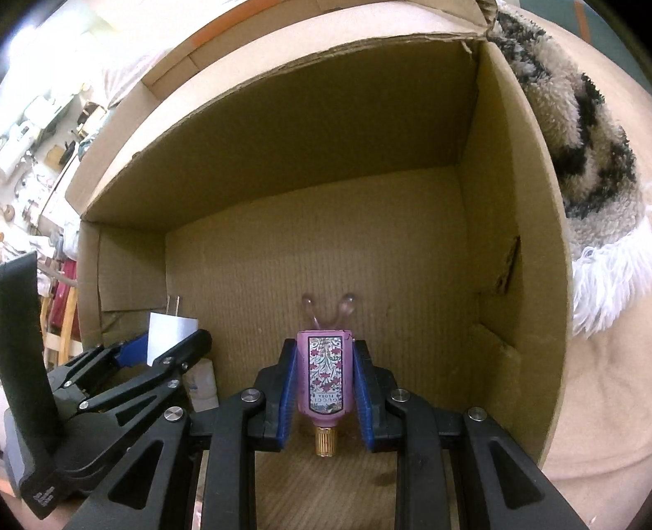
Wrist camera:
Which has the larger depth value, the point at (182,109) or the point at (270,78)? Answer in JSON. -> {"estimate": "point at (182,109)"}
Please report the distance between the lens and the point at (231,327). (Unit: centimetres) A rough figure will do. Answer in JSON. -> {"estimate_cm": 19}
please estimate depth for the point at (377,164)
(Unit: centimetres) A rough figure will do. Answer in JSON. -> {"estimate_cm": 14}
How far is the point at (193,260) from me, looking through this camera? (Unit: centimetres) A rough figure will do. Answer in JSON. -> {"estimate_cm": 21}
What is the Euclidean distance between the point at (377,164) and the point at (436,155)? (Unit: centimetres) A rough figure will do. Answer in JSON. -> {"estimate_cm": 3}
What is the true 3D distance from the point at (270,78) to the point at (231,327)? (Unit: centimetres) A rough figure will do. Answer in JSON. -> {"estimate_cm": 18}
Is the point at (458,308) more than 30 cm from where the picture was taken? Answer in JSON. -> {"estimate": false}
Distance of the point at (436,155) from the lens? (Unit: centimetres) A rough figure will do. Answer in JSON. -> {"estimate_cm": 12}
